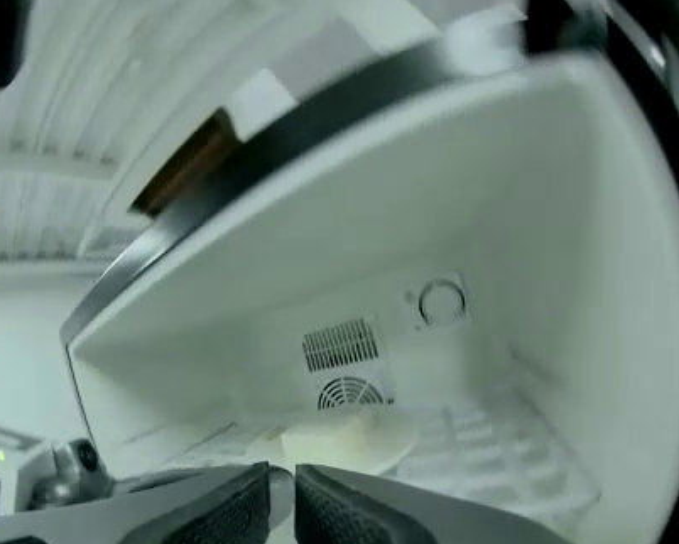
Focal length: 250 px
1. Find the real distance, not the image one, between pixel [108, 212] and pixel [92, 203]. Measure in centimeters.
They're about 35.7 centimeters apart.
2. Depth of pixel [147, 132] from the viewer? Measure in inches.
It's about 63.2 inches away.
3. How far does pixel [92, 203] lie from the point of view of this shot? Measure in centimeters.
Depth: 200.8 centimeters.
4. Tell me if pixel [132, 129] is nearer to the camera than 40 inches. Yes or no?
no
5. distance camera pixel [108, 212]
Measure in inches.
77.9 inches or so.
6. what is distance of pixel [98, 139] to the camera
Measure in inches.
About 60.2 inches.
